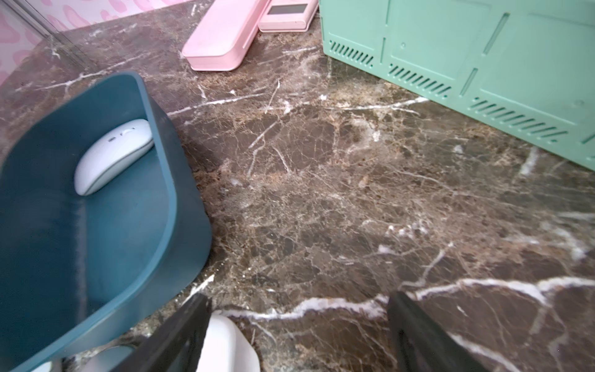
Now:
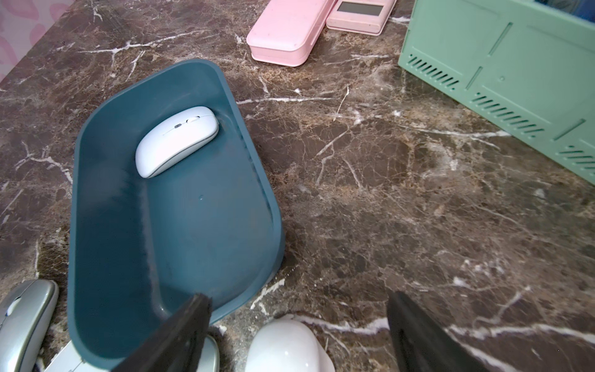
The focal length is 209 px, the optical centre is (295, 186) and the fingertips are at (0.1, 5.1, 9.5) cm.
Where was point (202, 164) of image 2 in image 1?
[139, 174]
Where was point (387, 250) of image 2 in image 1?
[314, 228]
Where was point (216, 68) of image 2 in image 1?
[137, 78]
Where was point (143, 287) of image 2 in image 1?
[70, 306]
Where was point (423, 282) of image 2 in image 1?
[349, 255]
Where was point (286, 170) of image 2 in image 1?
[219, 167]
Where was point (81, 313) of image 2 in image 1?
out of view
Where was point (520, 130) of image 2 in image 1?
[434, 93]
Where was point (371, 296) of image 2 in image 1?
[298, 278]
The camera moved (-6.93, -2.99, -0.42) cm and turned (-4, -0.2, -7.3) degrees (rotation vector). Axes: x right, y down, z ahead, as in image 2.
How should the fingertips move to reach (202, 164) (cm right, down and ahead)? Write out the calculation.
Same point in image 1: (139, 174)
Lens distortion: small
Corrected for the turn = (139, 174) rotated by (4, 0.2, 7.3) degrees = (142, 139)
Shift in x = 142 − 202 = -60 px
Pixels from centre = 142 − 295 = -153 px
Depth = (focal length × move right − pixels from centre × move ahead) ÷ shift = (209 × (-6.93) − (-153) × (-0.42)) ÷ (-60) = (-1448.37 − 64.26) ÷ (-60) = -1512.63 ÷ (-60) = 25.2 cm
Right of the camera ≈ -11.2 cm
Down from the camera ≈ -2.5 cm
Offset = (right, down, depth) − fingertips = (-11.2, -2.5, 25.2) − (0.1, 5.1, 9.5) = (-11.3, -7.6, 15.7) cm
Between the fingers? no
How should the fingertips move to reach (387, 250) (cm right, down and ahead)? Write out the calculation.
Same point in image 1: (314, 228)
Lens distortion: small
Corrected for the turn = (314, 228) rotated by (4, 0.2, 7.3) degrees = (310, 215)
Shift in x = 310 − 387 = -77 px
Pixels from centre = 310 − 295 = 15 px
Depth = (focal length × move right − pixels from centre × move ahead) ÷ shift = (209 × (-6.93) − 15 × (-0.42)) ÷ (-77) = (-1448.37 − (-6.3)) ÷ (-77) = -1442.07 ÷ (-77) = 18.7 cm
Right of the camera ≈ 8.3 cm
Down from the camera ≈ 5.3 cm
Offset = (right, down, depth) − fingertips = (8.3, 5.3, 18.7) − (0.1, 5.1, 9.5) = (8.2, 0.2, 9.2) cm
Between the fingers? no
